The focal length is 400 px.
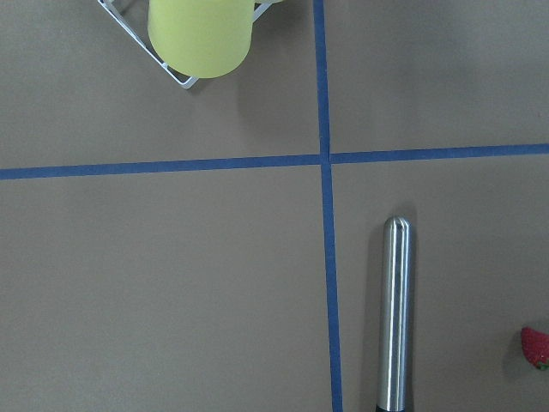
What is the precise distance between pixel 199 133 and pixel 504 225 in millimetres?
303

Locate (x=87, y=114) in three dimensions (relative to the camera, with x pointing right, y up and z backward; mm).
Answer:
(-178, 89, -379)

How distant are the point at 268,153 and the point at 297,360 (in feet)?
0.651

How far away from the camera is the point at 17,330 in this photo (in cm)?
38.0

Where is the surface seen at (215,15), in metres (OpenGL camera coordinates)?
(-0.035, 0.116, -0.239)

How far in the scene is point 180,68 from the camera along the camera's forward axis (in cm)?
28.5

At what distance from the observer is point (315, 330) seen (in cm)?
37.9

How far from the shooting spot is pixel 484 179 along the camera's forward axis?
0.379 metres

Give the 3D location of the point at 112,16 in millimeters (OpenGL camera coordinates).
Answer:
(-148, 175, -363)

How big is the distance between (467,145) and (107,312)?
0.377 meters

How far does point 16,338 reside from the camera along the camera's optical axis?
0.380m

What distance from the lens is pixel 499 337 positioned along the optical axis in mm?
379

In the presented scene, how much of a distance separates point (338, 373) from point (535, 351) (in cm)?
17.8

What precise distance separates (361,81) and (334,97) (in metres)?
0.030

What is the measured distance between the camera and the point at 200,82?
1.242 feet

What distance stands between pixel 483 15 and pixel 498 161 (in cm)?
14.0

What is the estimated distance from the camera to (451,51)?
0.378 metres

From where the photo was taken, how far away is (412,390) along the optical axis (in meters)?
0.380
